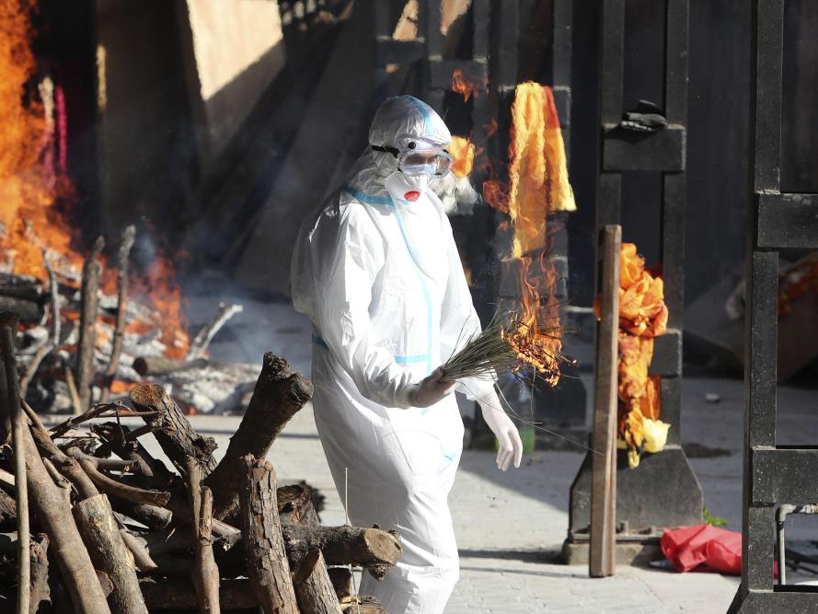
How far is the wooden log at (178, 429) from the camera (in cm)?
825.8
